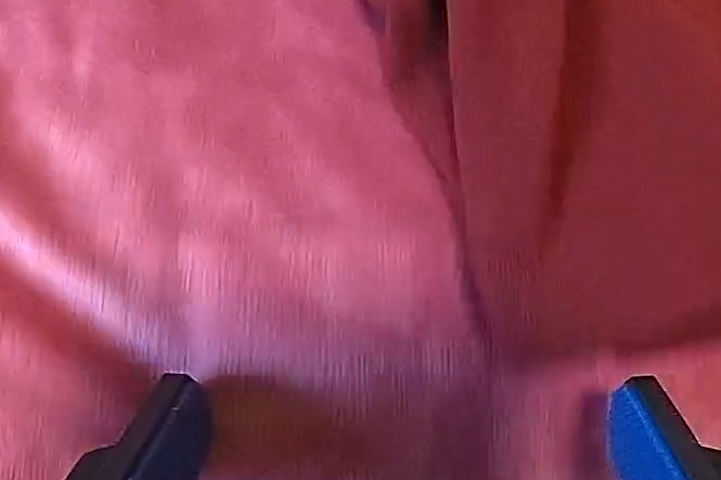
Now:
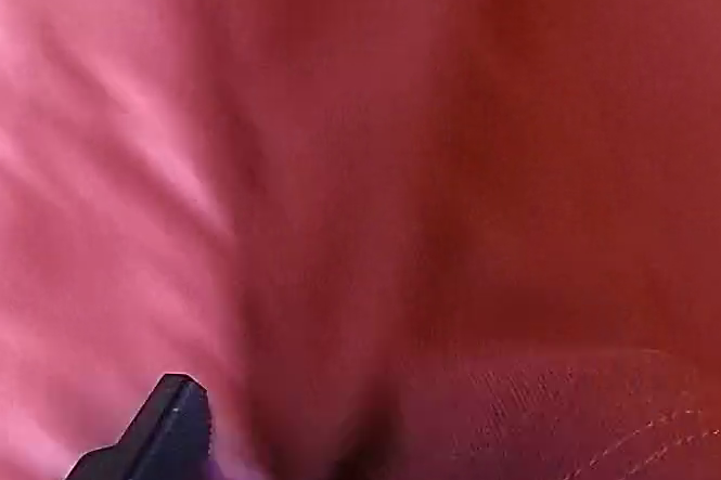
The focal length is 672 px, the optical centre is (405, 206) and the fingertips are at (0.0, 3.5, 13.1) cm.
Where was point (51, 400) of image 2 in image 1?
[226, 142]
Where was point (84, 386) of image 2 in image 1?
[260, 125]
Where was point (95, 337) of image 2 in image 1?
[262, 78]
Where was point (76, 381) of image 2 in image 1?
[251, 123]
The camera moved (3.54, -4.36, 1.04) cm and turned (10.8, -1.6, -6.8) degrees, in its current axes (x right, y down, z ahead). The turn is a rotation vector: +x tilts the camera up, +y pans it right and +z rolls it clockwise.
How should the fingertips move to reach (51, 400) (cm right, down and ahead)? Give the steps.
Match in image 1: (226, 142)
Lens distortion: too large to triangulate
Estimated depth ≈ 13.8 cm
Right of the camera ≈ -8.4 cm
Down from the camera ≈ 4.6 cm
Offset = (right, down, depth) − fingertips = (-8.4, 4.6, 13.8) − (0.0, 3.5, 13.1) = (-8.4, 1.1, 0.7) cm
Would closing now pinch that exact spot? no
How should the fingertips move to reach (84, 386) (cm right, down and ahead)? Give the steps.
Match in image 1: (260, 125)
Lens distortion: too large to triangulate
Estimated depth ≈ 14.2 cm
Right of the camera ≈ -7.6 cm
Down from the camera ≈ 4.3 cm
Offset = (right, down, depth) − fingertips = (-7.6, 4.3, 14.2) − (0.0, 3.5, 13.1) = (-7.6, 0.8, 1.1) cm
Would closing now pinch that exact spot? no
